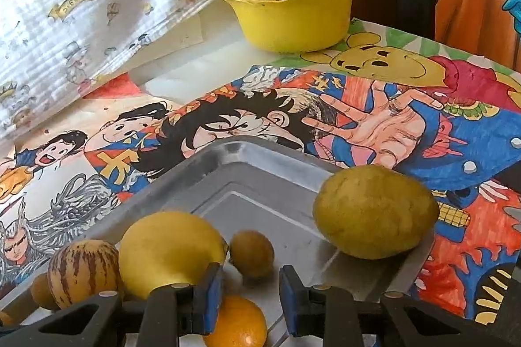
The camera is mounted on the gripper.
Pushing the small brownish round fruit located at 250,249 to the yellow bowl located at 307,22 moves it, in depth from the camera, farther
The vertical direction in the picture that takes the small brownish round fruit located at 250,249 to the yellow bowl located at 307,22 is up.
